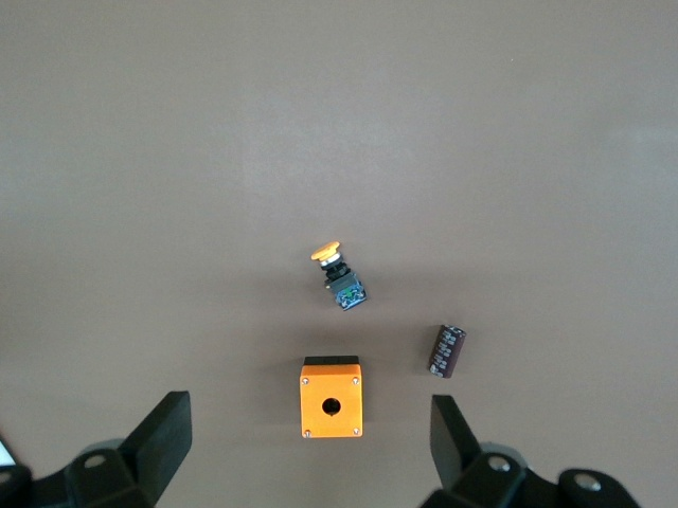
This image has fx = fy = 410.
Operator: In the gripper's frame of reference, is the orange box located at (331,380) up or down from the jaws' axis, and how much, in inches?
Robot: Shift 4.8 in down.
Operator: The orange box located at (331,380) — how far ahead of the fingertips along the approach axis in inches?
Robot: About 11.9 in along the axis.
